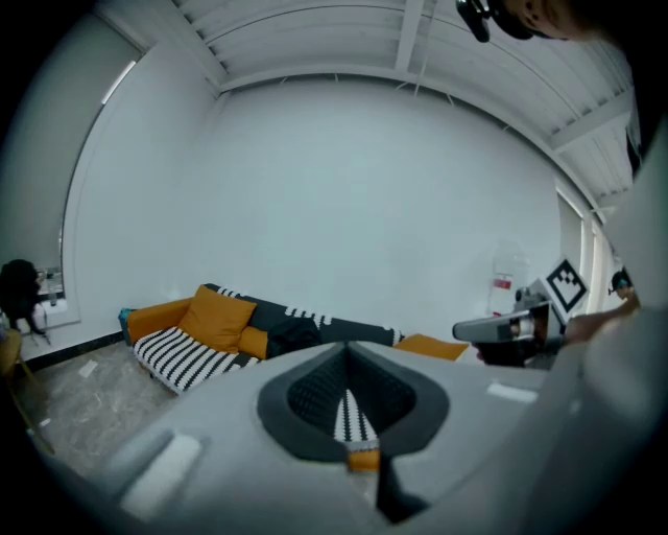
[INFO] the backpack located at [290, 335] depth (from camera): 533 millimeters
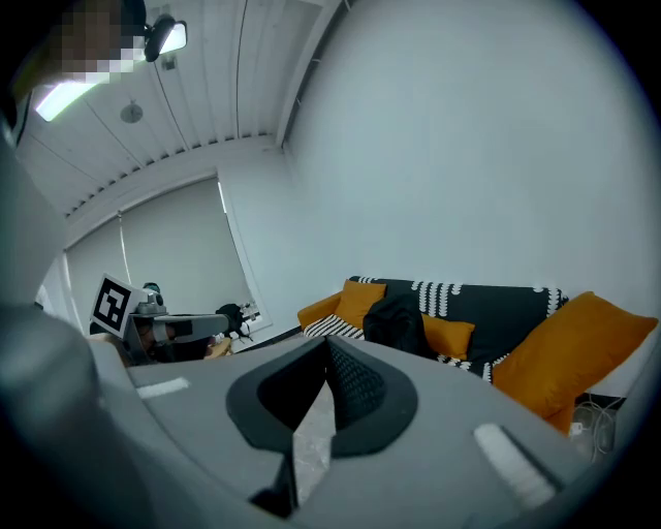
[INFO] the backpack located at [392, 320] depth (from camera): 531 millimeters
